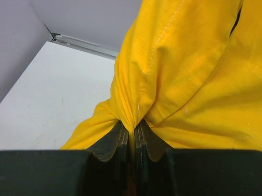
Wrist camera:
measured distance the point at (x=140, y=145) to the pillowcase located at (x=191, y=71) = 110 mm
the pillowcase located at (x=191, y=71) camera range = 168 mm
estimated depth of the point at (x=168, y=83) = 161 mm
real distance the point at (x=71, y=69) to the point at (x=114, y=139) = 495 mm
more distant: the point at (x=114, y=139) or the point at (x=39, y=139) = the point at (x=39, y=139)
